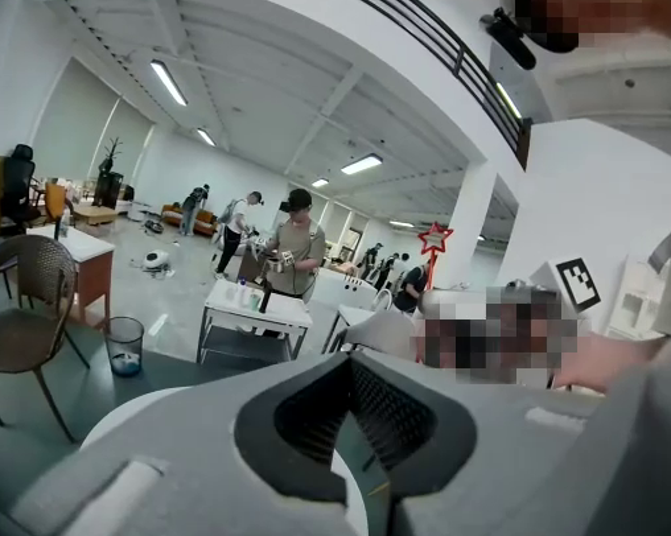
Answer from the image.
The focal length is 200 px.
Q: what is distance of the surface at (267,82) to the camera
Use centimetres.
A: About 185.4 centimetres from the camera.
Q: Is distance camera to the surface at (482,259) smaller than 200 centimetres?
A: Nope
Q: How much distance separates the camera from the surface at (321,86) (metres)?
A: The depth is 1.723 metres.
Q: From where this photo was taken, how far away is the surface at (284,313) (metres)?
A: Looks like 1.370 metres.
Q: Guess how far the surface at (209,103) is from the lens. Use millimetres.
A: The camera is 2613 millimetres from the surface at (209,103).
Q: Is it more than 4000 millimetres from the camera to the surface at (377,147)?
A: Nope
